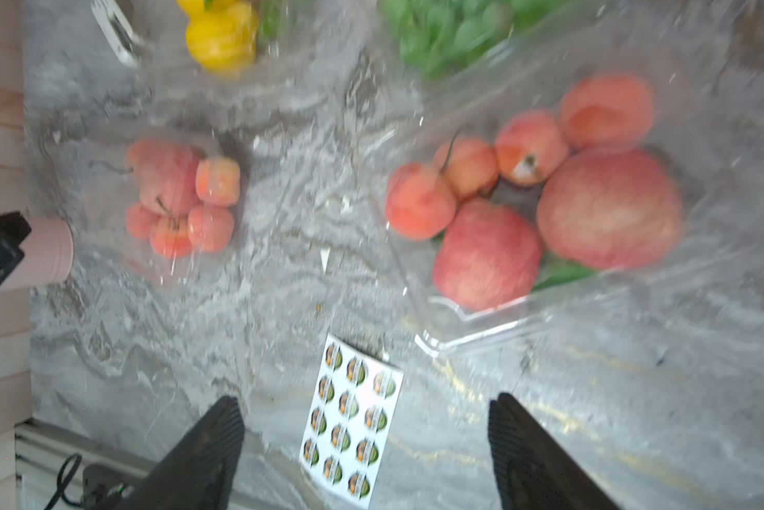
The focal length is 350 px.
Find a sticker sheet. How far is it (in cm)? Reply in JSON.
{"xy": [354, 395], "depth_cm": 30.4}
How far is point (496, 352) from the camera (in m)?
0.256
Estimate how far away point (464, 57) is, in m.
0.220
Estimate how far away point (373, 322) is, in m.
0.299
